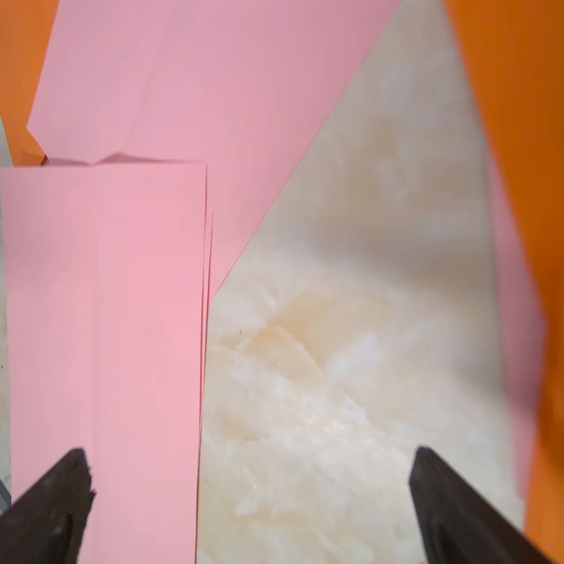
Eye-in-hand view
[request] How far is the pink paper at (x=103, y=228) in front of your fingers, counting only the gripper's forward direction?
[reply] 151 mm
[request] Looking down from my wrist, is the pink paper at (x=103, y=228) off to my left?
[reply] yes
[request] Tell me the up/down offset of the pink paper at (x=103, y=228) relative to the end effector's line of sight in the wrist image.
[reply] up 7 mm
